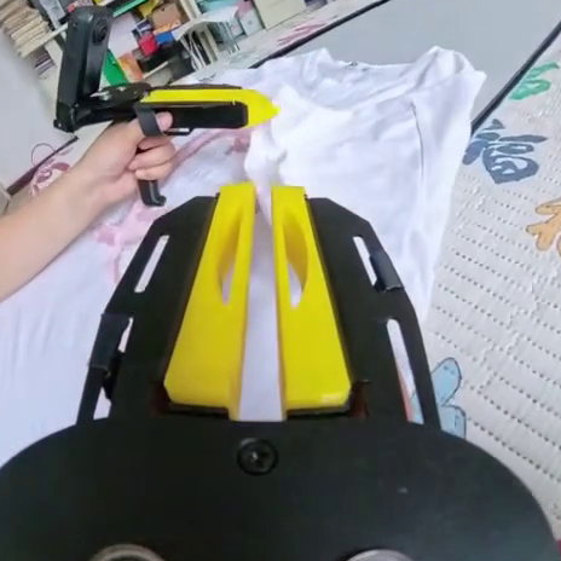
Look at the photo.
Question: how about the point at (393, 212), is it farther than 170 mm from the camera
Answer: yes

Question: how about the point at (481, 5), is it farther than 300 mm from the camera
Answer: yes

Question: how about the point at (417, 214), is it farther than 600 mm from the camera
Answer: no

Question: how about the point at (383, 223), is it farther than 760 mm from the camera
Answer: no

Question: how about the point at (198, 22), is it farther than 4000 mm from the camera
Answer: no

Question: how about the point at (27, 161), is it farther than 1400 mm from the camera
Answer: yes

